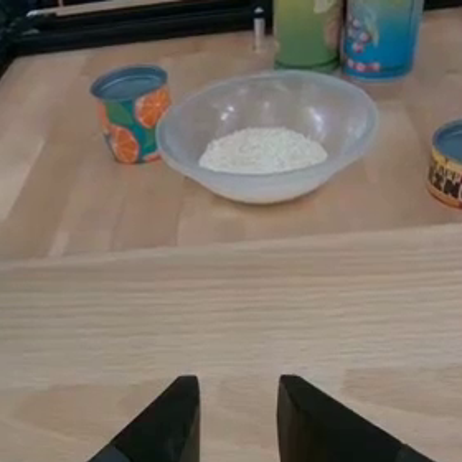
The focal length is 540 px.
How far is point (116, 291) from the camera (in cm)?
28.4
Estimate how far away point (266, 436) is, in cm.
21.2
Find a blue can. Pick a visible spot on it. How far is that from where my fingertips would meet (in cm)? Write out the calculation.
Where the fingertips would meet: at (236, 395), depth ≈ 11.0 cm
Blue can: at (370, 42), depth ≈ 48.2 cm
Forward = object depth - fingertip depth = 48.2 - 11.0 = 37.2 cm
Right of the fingertips ≈ 15.7 cm
Down from the fingertips ≈ -25.5 cm
Distance = sqrt(forward^2 + right^2 + down^2) = sqrt(37.2^2 + 15.7^2 + (-25.5)^2) = 47.8 cm
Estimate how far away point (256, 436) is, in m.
0.21
